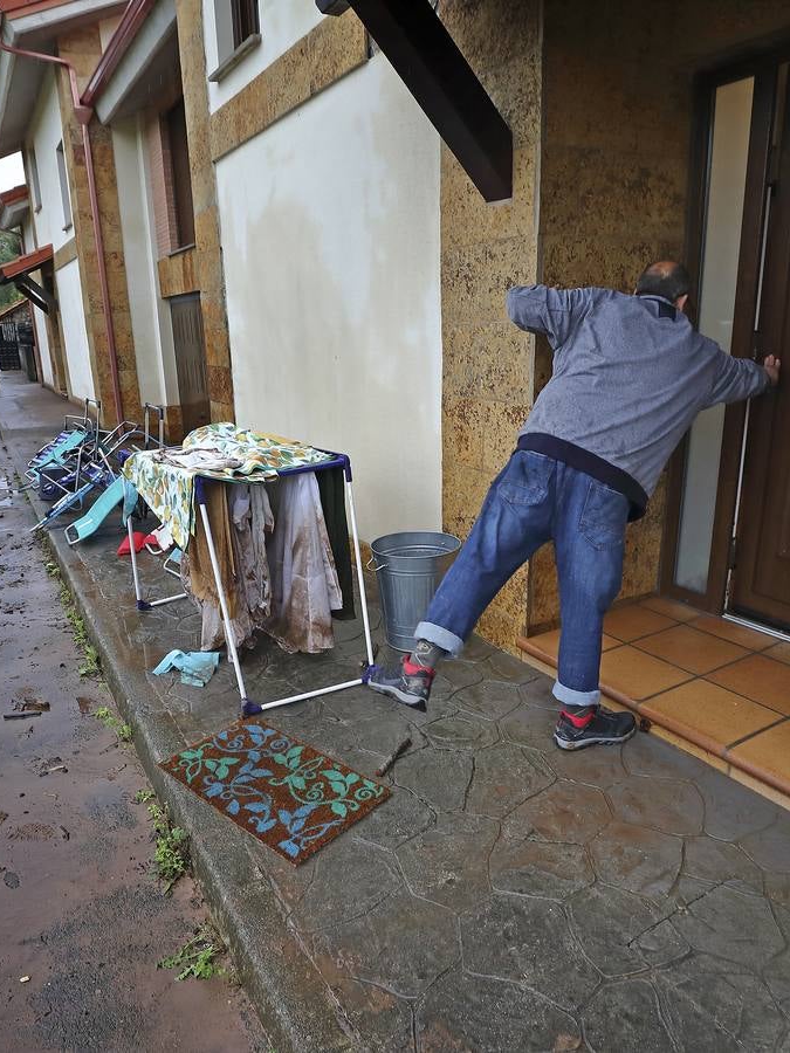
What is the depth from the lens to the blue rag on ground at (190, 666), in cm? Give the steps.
Edge pixels: (161, 659), (215, 673)
Actual span across the line of sight ≈ 29.2 cm
Apparent span = √((215 - 161)² + (673 - 659)²) = 56 px
Focal length ≈ 750 px
Depth = focal length · actual span / apparent span = 750 · 29.2 / 56 = 391.1 cm
